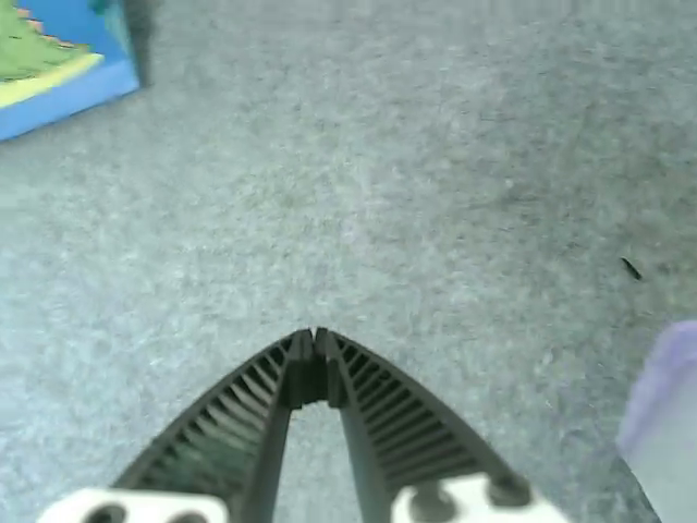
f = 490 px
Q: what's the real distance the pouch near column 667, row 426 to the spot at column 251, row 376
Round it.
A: 25 cm
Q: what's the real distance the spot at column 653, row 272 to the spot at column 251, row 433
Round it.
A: 26 cm
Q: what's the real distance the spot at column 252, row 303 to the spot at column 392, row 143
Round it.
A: 13 cm
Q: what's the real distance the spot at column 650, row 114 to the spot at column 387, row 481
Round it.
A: 28 cm
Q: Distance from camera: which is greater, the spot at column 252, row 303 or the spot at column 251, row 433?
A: the spot at column 252, row 303
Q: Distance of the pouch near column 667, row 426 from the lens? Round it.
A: 26 cm
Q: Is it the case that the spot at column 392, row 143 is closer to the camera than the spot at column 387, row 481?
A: no
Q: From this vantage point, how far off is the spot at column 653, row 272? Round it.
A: 27 cm
